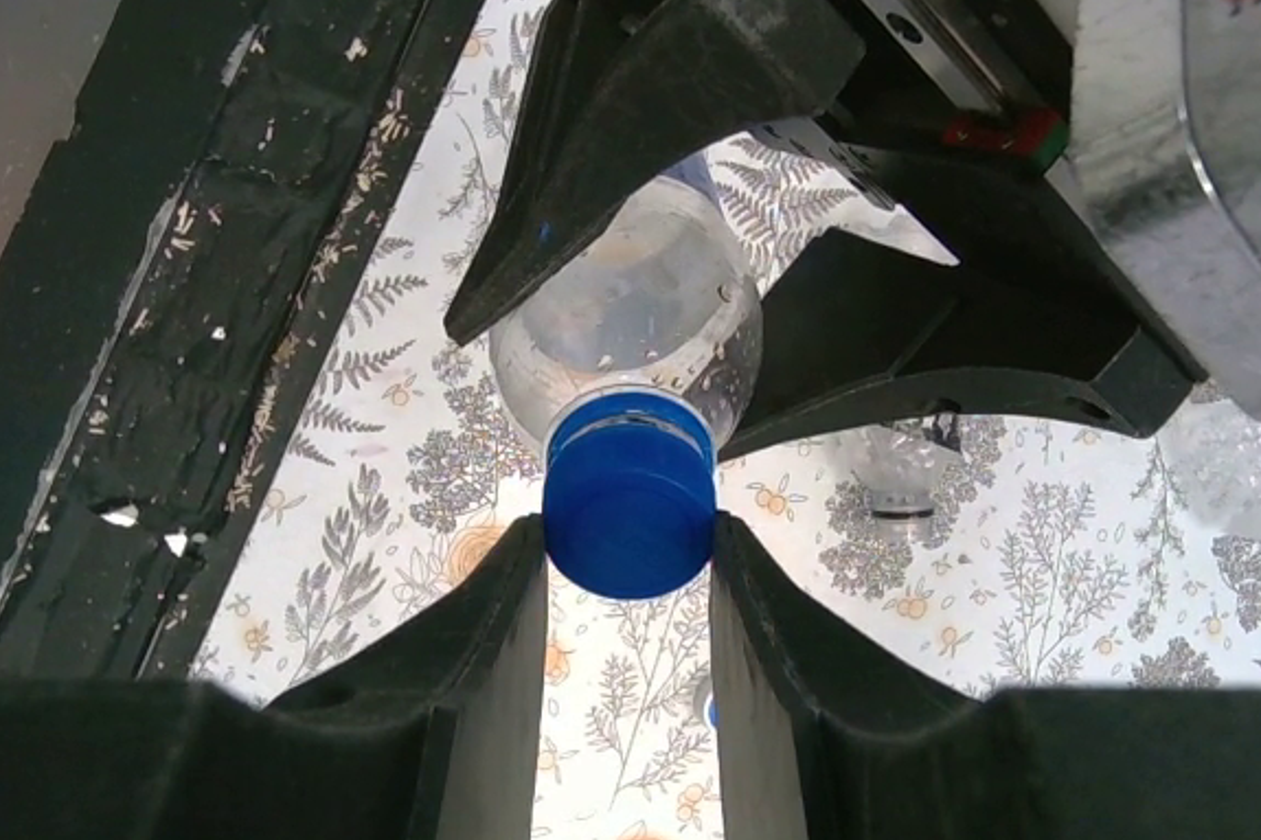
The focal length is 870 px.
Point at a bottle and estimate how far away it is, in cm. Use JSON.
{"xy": [628, 360], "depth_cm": 17.3}
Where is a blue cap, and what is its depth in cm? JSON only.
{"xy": [628, 485], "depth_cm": 13.8}
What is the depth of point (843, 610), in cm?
44.7
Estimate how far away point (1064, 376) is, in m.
0.142
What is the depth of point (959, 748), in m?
0.034
